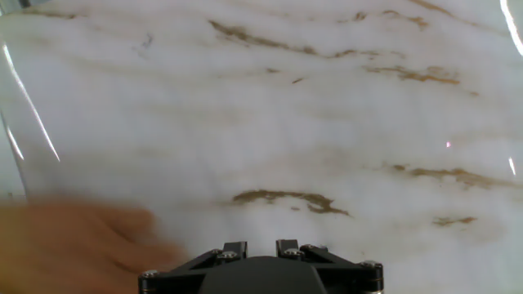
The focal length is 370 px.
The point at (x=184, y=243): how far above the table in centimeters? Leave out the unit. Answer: 0.0
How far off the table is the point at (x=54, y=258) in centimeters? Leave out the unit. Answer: 2.0
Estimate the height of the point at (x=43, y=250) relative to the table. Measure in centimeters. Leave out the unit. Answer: 2.2
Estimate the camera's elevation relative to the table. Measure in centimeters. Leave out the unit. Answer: 32.8
